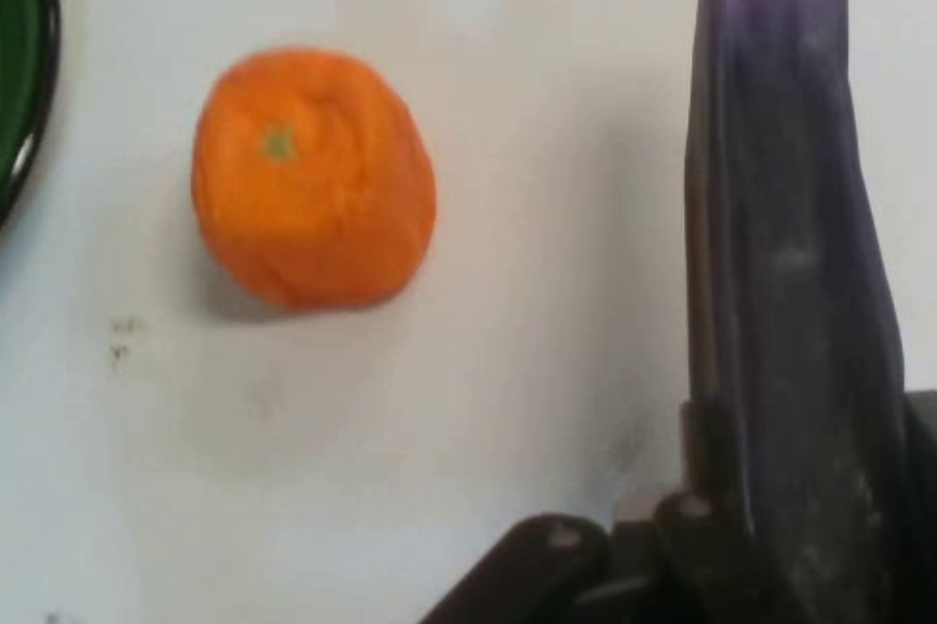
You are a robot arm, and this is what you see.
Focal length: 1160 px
Query: 1 inch: is the orange fruit at 315,180 wider than that?
Result: Yes.
Query: Find which of the orange fruit at 315,180 and the eggplant at 789,249 lies farther from the camera.
Result: The orange fruit.
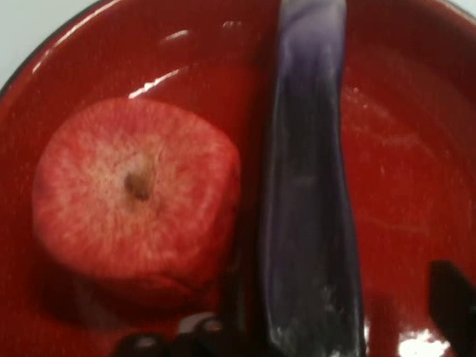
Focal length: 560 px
Query: 5 inches: is the red apple-like fruit at 136,210 wider than that?
Result: No.
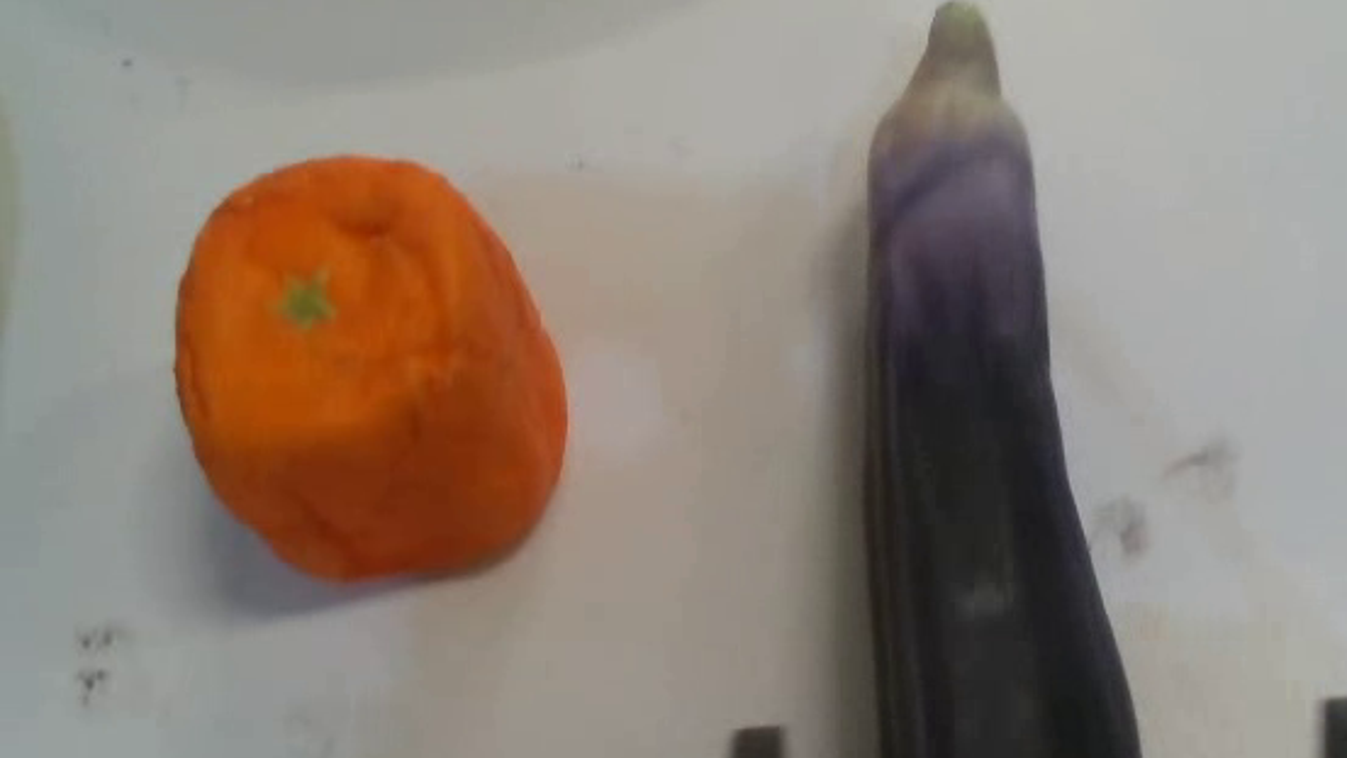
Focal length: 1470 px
Query: 3.6 inches: is the carrot at 369,366 wider than that?
Result: No.
